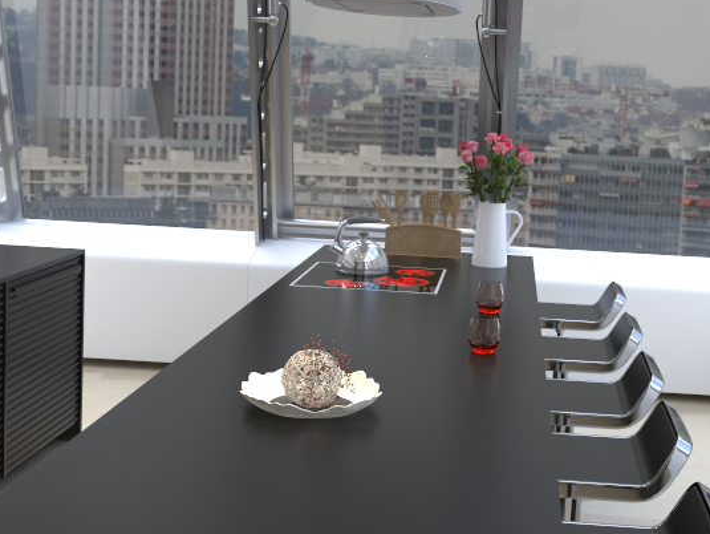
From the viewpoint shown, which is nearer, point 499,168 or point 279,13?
point 499,168

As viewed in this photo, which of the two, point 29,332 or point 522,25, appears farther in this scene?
point 522,25

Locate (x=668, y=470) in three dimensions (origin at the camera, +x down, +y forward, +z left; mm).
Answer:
(465, 2644, -712)

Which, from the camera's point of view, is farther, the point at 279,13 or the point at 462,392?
the point at 279,13

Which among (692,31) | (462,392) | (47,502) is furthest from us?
(692,31)

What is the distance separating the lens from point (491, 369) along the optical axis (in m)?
3.26

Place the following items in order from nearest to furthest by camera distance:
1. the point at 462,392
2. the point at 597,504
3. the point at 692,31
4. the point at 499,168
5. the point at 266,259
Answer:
the point at 462,392 < the point at 597,504 < the point at 499,168 < the point at 692,31 < the point at 266,259

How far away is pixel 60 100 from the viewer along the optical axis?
6875mm

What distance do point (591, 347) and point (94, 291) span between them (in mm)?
3407

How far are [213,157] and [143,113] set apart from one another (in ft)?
1.49

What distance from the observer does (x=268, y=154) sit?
22.3 feet

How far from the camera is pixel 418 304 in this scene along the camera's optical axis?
422 centimetres

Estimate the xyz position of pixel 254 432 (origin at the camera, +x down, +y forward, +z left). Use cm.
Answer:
(36, 261, 22)

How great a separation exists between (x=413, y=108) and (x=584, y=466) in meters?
4.04

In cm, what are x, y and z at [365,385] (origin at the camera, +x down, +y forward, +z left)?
(29, 293, -3)

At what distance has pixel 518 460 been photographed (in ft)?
8.06

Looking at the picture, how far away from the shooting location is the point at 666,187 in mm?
6559

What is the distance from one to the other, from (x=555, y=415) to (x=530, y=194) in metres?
3.55

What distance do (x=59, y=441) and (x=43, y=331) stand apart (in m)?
0.70

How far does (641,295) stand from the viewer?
6266 mm

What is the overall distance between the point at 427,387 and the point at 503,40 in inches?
145

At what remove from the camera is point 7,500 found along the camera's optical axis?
2.17 meters

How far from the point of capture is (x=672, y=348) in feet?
20.6
